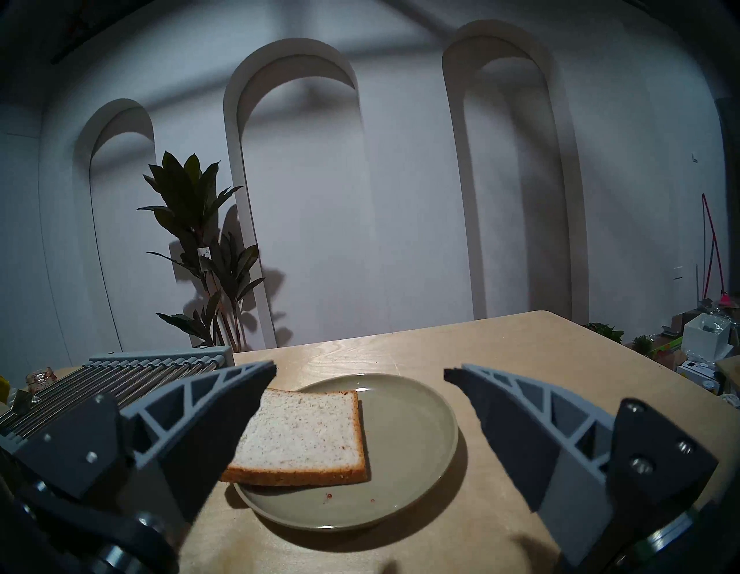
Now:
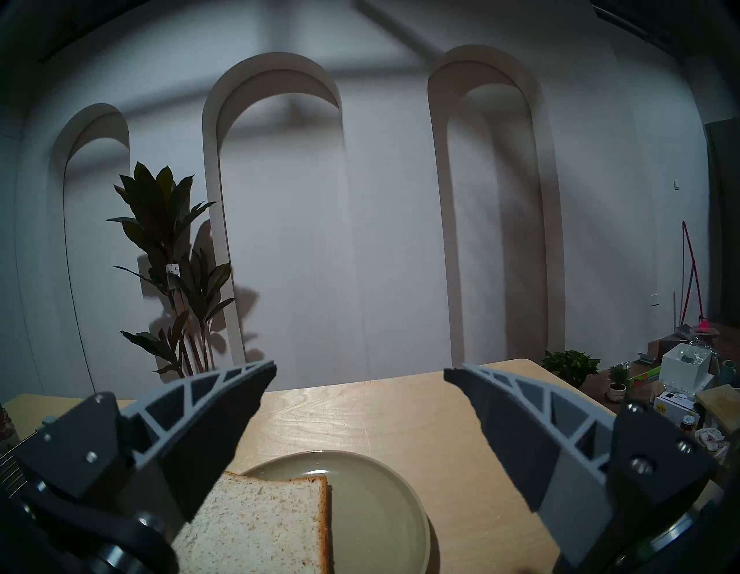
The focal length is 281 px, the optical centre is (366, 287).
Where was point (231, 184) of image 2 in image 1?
[254, 170]
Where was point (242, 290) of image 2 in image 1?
[270, 271]
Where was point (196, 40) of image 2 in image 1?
[211, 31]
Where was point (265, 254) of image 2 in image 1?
[289, 236]
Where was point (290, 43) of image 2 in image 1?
[303, 28]
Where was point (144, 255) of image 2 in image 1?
[175, 241]
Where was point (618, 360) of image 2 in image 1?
[642, 332]
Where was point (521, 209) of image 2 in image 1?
[542, 182]
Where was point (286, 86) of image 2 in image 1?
[301, 71]
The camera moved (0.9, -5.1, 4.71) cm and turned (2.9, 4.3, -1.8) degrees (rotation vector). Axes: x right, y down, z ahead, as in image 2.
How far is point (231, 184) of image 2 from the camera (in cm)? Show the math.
Match in image 1: (254, 170)
Lens distortion: small
Corrected for the turn = (254, 170) rotated by (-2.9, -4.3, 1.8) degrees = (235, 179)
Shift in y = 179 - 184 = -5 px, too small to triangulate
Depth ≈ 166.8 cm
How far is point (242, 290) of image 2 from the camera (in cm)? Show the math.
Match in image 1: (270, 271)
Lens distortion: small
Corrected for the turn = (270, 271) rotated by (-2.9, -4.3, 1.8) degrees = (246, 282)
Shift in y = 282 - 290 = -8 px, too small to triangulate
Depth ≈ 174.3 cm
